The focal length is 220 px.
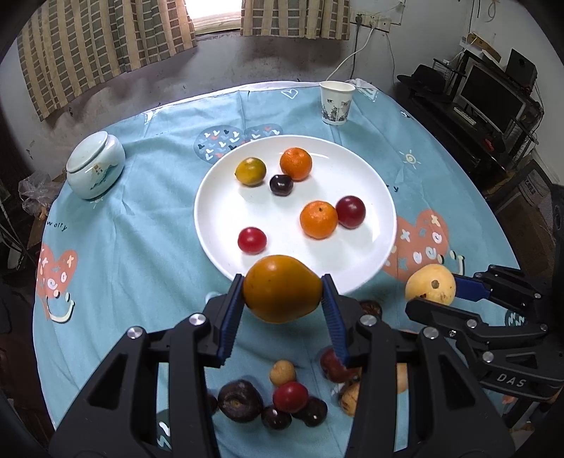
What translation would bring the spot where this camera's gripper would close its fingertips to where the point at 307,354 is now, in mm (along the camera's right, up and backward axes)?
(27, -100, -61)

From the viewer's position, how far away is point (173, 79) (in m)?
0.726

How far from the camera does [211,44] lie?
64.8cm

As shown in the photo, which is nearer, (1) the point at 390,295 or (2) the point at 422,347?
(2) the point at 422,347

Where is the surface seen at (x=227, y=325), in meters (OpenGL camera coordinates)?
(-0.022, -0.040, -0.077)

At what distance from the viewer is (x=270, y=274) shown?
0.102 metres

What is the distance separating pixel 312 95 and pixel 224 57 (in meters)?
0.594

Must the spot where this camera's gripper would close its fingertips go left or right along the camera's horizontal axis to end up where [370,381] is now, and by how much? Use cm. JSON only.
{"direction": "right", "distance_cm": 2.6}

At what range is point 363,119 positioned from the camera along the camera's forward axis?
423 millimetres

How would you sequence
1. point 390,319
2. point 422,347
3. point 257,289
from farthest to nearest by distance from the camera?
point 390,319 > point 257,289 > point 422,347

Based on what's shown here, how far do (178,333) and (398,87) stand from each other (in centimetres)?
147.5

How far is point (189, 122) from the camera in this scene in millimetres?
402

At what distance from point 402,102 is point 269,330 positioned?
1370mm

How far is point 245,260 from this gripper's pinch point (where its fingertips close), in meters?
0.117

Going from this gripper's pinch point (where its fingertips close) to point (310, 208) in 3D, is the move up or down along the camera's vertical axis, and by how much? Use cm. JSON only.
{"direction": "up", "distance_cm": 5.2}

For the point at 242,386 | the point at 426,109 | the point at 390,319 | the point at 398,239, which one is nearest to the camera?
the point at 242,386

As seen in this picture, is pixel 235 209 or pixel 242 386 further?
pixel 235 209

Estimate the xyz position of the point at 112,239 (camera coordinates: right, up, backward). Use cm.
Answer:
(-25.5, -2.4, -25.3)

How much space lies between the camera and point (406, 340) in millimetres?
67

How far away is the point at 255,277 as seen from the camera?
0.104m

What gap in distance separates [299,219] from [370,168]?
5.22 inches

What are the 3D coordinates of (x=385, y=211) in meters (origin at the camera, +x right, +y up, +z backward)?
(0.137, 0.016, -0.263)

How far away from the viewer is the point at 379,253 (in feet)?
0.757

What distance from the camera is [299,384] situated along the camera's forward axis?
0.151 meters

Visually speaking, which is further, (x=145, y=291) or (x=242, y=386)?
(x=145, y=291)

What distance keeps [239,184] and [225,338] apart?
0.251 m

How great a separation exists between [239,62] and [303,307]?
1032 mm
